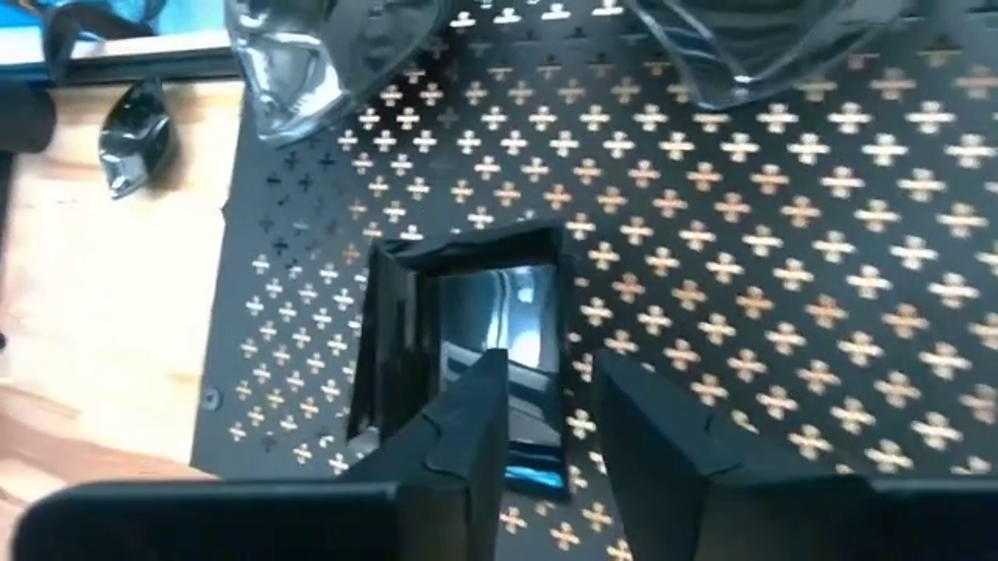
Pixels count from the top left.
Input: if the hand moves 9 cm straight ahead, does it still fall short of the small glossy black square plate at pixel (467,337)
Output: no
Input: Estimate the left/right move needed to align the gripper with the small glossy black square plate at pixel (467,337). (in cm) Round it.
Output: 2 to the left
